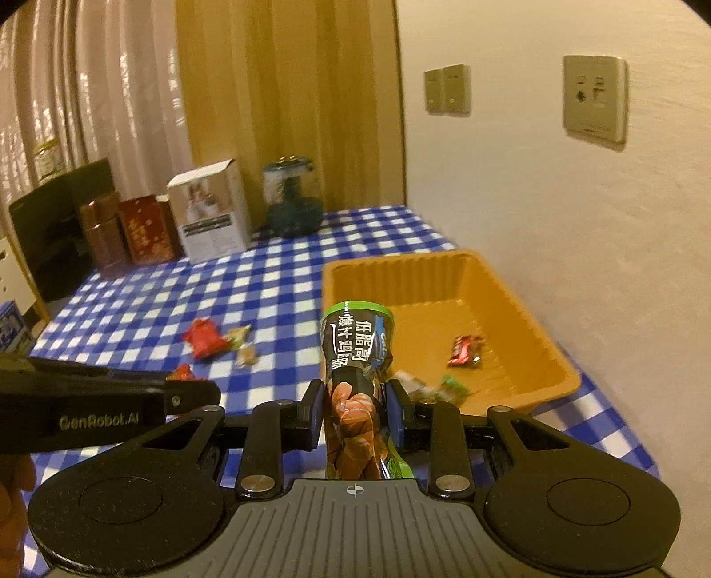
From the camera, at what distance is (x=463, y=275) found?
0.45 m

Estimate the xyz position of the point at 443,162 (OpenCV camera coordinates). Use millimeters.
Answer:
(172, -282, 585)

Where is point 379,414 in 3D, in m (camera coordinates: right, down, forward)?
(0.010, 0.042, 0.125)

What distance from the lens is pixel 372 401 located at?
0.13 meters

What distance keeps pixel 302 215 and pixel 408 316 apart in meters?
0.36

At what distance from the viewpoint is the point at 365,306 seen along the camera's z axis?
0.17 metres

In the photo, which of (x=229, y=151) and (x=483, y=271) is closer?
(x=483, y=271)

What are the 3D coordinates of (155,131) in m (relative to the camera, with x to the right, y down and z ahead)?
(-0.979, -0.868, 1.253)

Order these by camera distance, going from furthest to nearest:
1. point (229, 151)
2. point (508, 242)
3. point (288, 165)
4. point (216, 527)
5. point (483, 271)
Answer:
point (229, 151) > point (288, 165) > point (508, 242) > point (483, 271) > point (216, 527)

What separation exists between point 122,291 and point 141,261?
0.10 meters

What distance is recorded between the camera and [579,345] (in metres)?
0.32

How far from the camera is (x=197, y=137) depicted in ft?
2.08

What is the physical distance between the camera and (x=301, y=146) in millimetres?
706

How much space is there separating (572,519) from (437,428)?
4.3cm

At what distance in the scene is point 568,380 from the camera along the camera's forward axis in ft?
0.76

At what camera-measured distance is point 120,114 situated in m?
1.13

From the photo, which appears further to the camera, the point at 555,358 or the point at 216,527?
the point at 555,358

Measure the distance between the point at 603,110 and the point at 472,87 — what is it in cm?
26.6

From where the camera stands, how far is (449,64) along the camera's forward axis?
45.0 cm

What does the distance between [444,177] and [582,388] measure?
46.1 centimetres

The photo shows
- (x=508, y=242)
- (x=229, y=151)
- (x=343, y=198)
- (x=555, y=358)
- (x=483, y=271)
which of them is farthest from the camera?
(x=343, y=198)

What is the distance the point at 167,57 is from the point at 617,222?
1784 millimetres

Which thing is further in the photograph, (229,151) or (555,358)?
(229,151)
